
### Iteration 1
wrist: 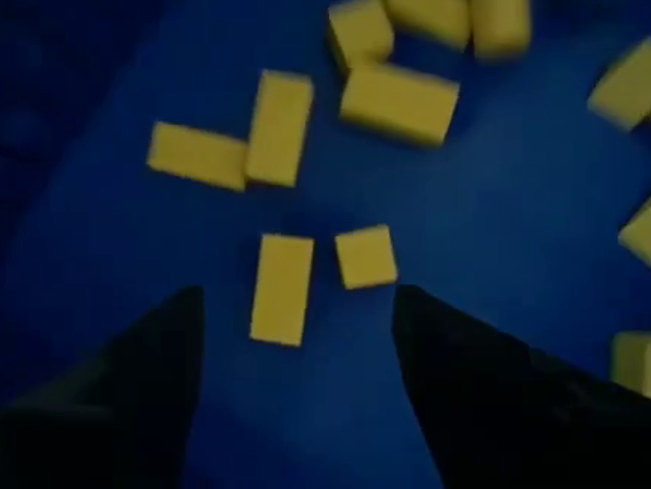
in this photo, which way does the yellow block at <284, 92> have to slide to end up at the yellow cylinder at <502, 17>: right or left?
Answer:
Right

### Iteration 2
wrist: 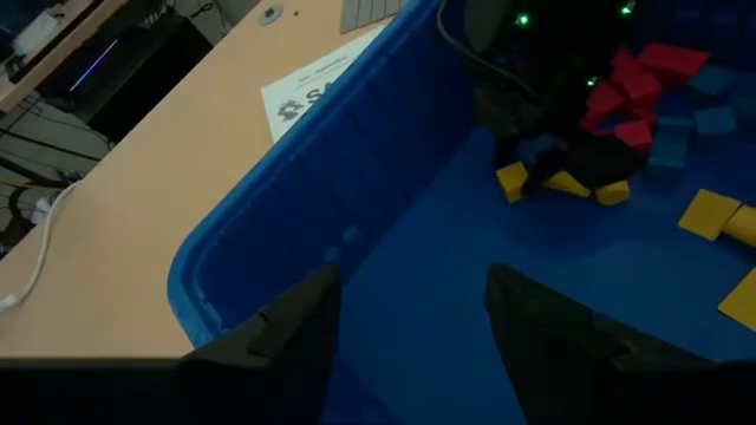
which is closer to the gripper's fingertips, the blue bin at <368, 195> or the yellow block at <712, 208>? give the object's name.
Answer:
The blue bin
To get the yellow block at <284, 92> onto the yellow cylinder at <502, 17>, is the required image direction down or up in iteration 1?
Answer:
Up
